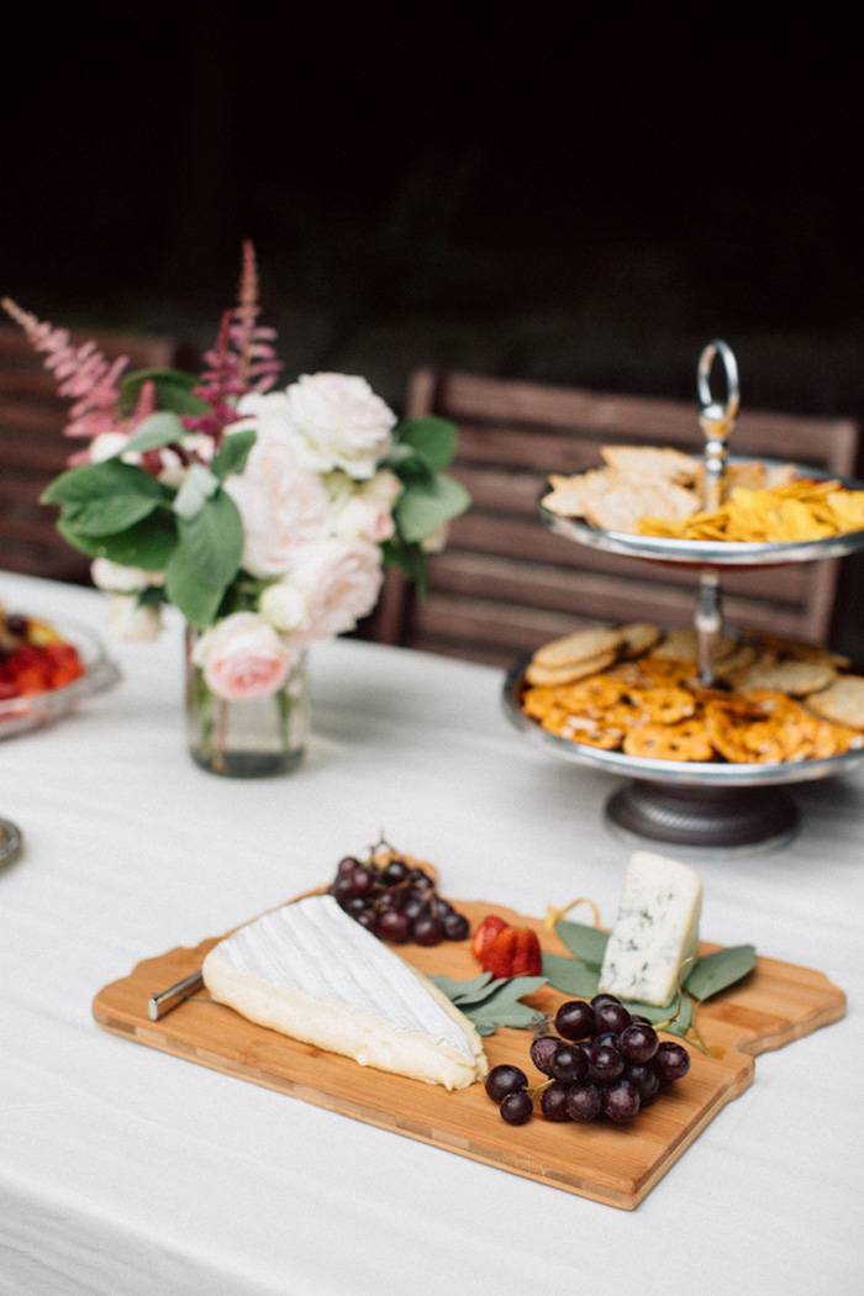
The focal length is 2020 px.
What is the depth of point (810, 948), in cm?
121.4
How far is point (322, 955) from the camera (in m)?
1.099
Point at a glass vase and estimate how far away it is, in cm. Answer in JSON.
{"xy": [246, 725], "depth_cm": 141.4}
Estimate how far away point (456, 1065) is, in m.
1.044
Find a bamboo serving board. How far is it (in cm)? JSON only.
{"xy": [472, 1113], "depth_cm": 103.1}
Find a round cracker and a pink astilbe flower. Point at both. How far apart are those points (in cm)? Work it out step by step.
Round cracker: at (579, 646), depth ≈ 138.8 cm
Pink astilbe flower: at (237, 357), depth ≈ 134.5 cm
Difference across the image ≈ 30.0 cm
Depth difference = 138.8 - 134.5 = 4.3 cm
Total distance = √(difference across the image² + depth difference²) = √(30.0² + 4.3²) = 30.3 cm
